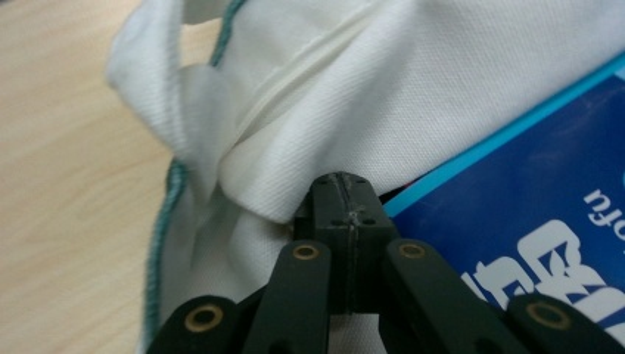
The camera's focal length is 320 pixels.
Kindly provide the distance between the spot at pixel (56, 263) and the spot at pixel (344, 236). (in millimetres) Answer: The distance is about 163 millimetres.
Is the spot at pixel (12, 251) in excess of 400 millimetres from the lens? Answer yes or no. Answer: no
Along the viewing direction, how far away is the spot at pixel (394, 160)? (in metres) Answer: I'd say 0.125 metres.
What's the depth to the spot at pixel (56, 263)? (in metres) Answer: I'd say 0.161 metres.
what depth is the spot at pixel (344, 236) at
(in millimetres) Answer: That's 80 millimetres.
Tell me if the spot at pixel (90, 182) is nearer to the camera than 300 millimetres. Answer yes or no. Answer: yes
